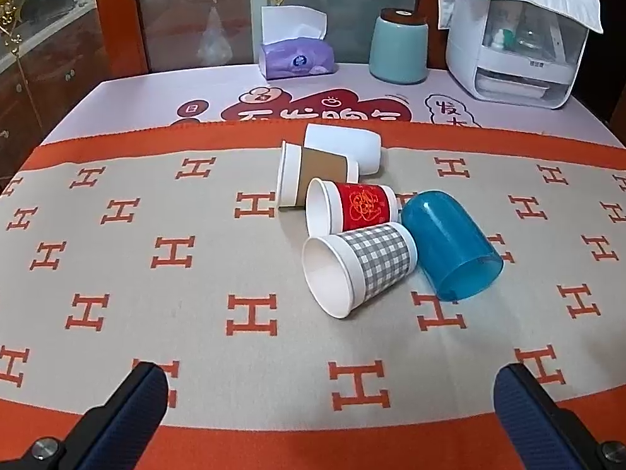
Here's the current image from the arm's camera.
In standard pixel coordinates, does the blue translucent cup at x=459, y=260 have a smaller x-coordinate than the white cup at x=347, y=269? No
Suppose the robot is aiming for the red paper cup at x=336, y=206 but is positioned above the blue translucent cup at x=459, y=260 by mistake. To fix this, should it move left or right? Left
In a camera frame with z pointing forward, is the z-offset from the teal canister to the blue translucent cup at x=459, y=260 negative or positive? Negative
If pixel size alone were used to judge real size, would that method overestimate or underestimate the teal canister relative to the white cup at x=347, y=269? Underestimate
